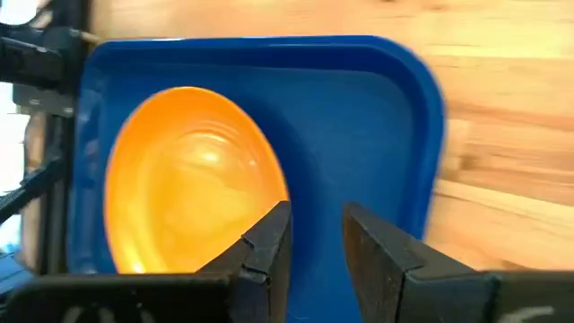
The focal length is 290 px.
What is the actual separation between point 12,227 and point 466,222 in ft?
2.420

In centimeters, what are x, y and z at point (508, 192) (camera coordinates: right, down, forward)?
(14.5, 2.0, 19.2)

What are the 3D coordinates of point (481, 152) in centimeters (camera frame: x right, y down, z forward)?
(13.1, -0.7, 19.9)

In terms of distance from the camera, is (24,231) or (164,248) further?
(24,231)

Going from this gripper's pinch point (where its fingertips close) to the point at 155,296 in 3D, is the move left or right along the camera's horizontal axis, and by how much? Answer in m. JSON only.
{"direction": "left", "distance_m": 0.027}

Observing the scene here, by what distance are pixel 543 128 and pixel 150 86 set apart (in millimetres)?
386

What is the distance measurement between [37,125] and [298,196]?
494 mm

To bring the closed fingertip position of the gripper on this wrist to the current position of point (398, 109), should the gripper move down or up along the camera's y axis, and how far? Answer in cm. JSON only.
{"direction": "up", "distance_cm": 6.0}

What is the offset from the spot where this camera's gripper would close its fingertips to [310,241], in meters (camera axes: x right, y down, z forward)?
(0.007, 0.053, 0.153)

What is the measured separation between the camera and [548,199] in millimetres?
183

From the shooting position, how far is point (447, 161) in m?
0.208

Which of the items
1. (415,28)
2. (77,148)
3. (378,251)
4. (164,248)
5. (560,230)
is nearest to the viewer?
(378,251)

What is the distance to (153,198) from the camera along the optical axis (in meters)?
0.334

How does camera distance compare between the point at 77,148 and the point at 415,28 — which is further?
the point at 77,148

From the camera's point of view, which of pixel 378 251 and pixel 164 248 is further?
pixel 164 248

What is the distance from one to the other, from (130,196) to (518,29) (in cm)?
38.6

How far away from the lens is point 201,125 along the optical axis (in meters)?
0.295

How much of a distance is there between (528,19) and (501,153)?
0.087 meters

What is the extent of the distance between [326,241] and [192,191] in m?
0.154

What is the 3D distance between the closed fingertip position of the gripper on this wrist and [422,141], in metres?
0.127

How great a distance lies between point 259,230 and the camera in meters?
0.079

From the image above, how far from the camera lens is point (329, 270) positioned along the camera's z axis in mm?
255

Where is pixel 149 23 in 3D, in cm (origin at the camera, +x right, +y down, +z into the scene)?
(-17.8, -17.4, 36.2)

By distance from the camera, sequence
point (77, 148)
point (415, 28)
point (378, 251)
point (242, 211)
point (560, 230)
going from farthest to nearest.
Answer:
point (77, 148) → point (242, 211) → point (415, 28) → point (560, 230) → point (378, 251)

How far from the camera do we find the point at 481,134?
0.199m

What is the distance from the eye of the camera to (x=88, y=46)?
0.418m

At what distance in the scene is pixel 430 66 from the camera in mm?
212
